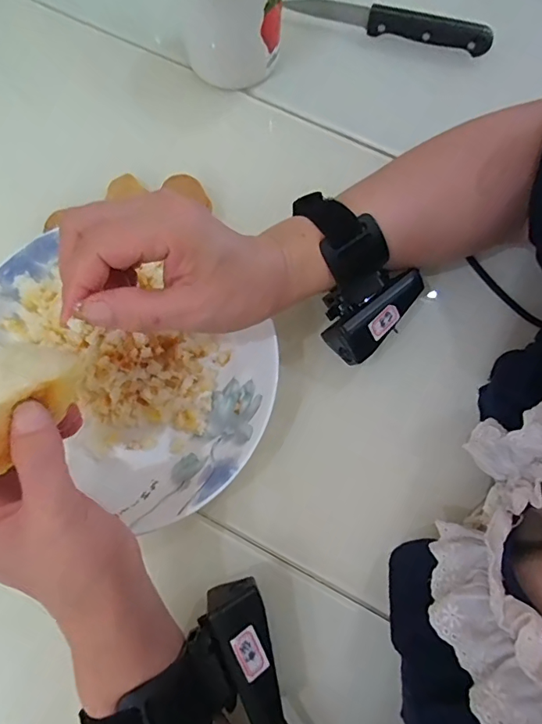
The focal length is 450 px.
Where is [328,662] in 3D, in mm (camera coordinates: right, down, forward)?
(35, 182, 270)

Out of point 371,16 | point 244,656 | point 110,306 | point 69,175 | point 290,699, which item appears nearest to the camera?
point 110,306

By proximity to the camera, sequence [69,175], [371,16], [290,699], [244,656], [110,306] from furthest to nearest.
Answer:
[69,175]
[371,16]
[290,699]
[244,656]
[110,306]

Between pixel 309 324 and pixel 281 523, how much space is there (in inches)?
5.35

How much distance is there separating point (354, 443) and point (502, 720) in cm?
16.6

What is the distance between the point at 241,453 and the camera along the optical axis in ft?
0.873

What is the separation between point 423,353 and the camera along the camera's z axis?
310 millimetres

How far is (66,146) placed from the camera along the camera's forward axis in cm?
44.7

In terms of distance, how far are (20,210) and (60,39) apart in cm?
16.2

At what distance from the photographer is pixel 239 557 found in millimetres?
284

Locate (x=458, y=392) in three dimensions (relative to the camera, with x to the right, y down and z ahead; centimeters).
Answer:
(12.6, 2.1, 30.0)

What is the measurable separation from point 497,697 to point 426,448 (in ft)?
0.490

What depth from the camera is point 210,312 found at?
219mm

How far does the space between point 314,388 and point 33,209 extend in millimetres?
363

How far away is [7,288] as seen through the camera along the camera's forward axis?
0.294 meters

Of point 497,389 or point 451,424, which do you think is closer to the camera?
point 497,389

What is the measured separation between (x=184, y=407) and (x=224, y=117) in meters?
0.265

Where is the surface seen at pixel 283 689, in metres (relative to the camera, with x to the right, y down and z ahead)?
(0.008, 0.195, 0.265)

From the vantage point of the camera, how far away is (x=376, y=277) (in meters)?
0.282

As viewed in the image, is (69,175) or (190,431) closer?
(190,431)

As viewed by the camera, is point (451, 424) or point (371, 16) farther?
point (371, 16)

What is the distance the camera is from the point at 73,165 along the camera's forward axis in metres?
0.458

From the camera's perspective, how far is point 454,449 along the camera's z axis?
299 mm
